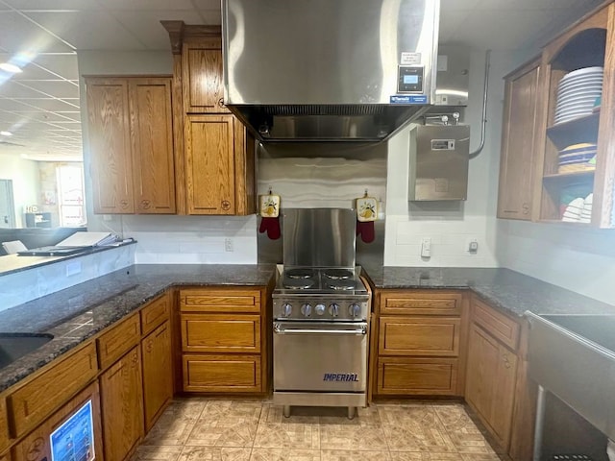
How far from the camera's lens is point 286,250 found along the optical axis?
2.69 m

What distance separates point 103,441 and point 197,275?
1.11 metres

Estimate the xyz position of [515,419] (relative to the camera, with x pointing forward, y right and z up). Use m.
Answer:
(1.65, 1.11, -1.01)

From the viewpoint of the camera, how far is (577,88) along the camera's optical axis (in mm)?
1632

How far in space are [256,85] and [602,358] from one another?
186 cm

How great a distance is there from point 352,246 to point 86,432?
2.03 meters

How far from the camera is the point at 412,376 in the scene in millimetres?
2201

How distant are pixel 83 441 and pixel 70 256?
1.17 meters

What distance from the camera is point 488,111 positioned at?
2.53 metres

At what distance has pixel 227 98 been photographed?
5.18 feet

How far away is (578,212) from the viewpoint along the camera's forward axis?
164 cm

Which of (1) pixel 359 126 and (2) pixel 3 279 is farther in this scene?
(1) pixel 359 126

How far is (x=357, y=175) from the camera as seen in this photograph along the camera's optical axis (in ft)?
8.73

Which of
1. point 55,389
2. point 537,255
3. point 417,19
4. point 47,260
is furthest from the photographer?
point 537,255

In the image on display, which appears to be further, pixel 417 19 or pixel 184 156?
pixel 184 156

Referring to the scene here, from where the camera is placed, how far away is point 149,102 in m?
2.29

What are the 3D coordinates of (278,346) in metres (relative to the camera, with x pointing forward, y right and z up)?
(2.09, -0.20, -0.78)

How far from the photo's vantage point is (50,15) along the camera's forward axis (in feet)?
6.51

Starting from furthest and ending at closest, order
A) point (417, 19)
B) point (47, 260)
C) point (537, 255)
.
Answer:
point (537, 255), point (47, 260), point (417, 19)

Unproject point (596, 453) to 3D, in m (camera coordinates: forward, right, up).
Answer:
(1.48, 1.39, -1.07)

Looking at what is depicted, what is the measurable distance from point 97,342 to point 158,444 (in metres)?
0.92

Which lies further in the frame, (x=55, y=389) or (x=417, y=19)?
(x=417, y=19)

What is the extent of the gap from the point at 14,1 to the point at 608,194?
3386mm
